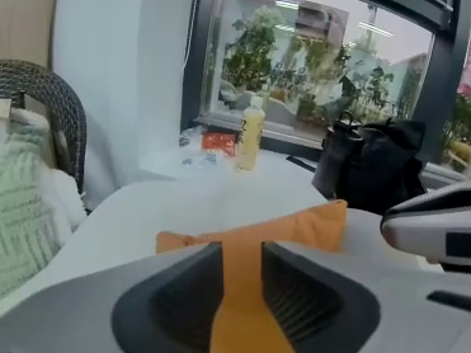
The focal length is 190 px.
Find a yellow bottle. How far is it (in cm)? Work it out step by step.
Pixel: (252, 132)
Endpoints: (243, 170), (257, 95)
Size in pixels = √((257 - 243)² + (170 - 95)²) = 76 px
Real size ≈ 21.5 cm
Distance = focal length × real size / size in pixels = 190 × 21.5 / 76 = 53.8 cm
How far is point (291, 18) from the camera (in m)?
0.606
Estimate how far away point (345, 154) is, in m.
0.431
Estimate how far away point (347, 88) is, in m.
0.676
